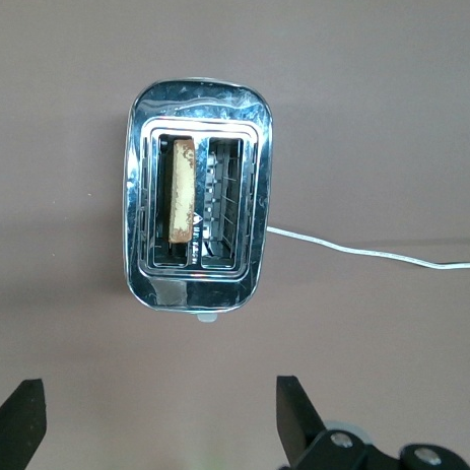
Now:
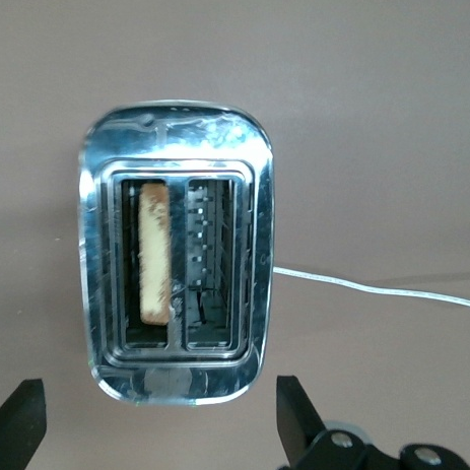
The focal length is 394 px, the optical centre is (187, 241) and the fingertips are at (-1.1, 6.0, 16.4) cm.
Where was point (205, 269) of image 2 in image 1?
[213, 218]
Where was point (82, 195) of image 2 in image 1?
[130, 144]
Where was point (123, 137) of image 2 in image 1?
[163, 102]
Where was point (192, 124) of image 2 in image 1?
[215, 95]
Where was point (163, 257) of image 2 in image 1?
[191, 187]
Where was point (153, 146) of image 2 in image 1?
[186, 110]
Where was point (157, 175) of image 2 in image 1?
[187, 132]
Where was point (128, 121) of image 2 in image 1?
[168, 90]
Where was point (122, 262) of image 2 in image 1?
[155, 198]
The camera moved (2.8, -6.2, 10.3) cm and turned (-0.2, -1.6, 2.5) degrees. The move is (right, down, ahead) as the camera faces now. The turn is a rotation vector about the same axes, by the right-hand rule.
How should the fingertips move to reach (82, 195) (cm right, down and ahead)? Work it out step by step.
In image 1: (130, 144)
Lens distortion: small
With the camera's turn undone = (130, 144) rotated by (0.2, 1.6, -2.5) degrees = (137, 145)
Parallax in x = 137 - 82 = 55 px
Pixels from centre = 137 - 187 = -50 px
Depth = (focal length * move right - pixels from centre * move ahead) / parallax = (394 * 2.8 - (-50) * 10.3) / 55 = (1103.2 - (-515)) / 55 = 1618.2 / 55 = 29.4 cm
Right of the camera = (x - centre x) * depth / focal length = (82 - 187) * 29.4 / 394 = -7.8 cm
Down from the camera = (y - centre y) * depth / focal length = (195 - 241) * 29.4 / 394 = -3.4 cm
Offset = (right, down, depth) - fingertips = (-7.8, -3.4, 29.4) - (-1.1, 6.0, 16.4) = (-6.7, -9.4, 13.0) cm
Between the fingers? no
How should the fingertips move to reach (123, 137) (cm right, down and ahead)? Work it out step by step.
In image 1: (163, 102)
Lens distortion: small
With the camera's turn undone = (163, 102) rotated by (0.2, 1.6, -2.5) degrees = (168, 102)
Parallax in x = 168 - 123 = 45 px
Pixels from centre = 168 - 187 = -19 px
Depth = (focal length * move right - pixels from centre * move ahead) / parallax = (394 * 2.8 - (-19) * 10.3) / 45 = (1103.2 - (-195.7)) / 45 = 1298.9 / 45 = 28.9 cm
Right of the camera = (x - centre x) * depth / focal length = (123 - 187) * 28.9 / 394 = -4.7 cm
Down from the camera = (y - centre y) * depth / focal length = (137 - 241) * 28.9 / 394 = -7.6 cm
Offset = (right, down, depth) - fingertips = (-4.7, -7.6, 28.9) - (-1.1, 6.0, 16.4) = (-3.6, -13.6, 12.5) cm
Between the fingers? no
